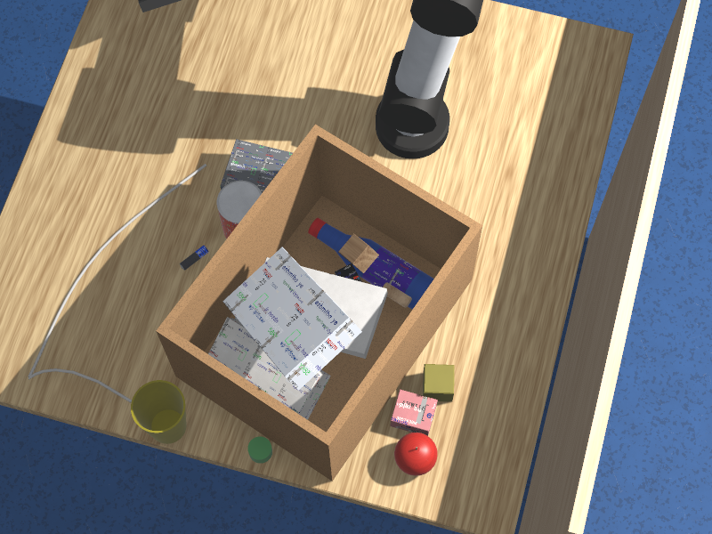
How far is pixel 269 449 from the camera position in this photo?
2.092 meters

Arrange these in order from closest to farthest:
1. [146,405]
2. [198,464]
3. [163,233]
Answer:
1. [146,405]
2. [163,233]
3. [198,464]

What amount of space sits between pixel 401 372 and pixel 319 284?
0.620 feet

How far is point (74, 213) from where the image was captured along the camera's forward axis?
7.437 ft

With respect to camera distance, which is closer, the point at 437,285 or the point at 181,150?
the point at 437,285

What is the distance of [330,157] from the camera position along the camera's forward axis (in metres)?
2.115

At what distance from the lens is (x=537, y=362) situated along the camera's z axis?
7.105ft

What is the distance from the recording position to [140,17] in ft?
7.893

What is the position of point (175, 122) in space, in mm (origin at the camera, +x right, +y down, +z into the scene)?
(-307, -246, 2328)

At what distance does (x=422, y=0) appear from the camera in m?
1.866

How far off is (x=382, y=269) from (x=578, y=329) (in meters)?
0.688

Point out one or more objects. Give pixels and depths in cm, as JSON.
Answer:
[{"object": "box", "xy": [291, 318], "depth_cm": 195.8}, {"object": "block", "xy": [439, 382], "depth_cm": 210.6}]

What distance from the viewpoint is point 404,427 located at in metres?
2.111

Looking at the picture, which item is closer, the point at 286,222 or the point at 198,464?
the point at 286,222

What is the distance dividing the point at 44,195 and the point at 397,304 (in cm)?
61.7

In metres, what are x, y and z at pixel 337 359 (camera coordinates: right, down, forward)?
(-0.029, 0.146, 2.167)

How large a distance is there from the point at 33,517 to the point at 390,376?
4.178 feet

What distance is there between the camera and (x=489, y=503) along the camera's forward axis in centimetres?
208.3
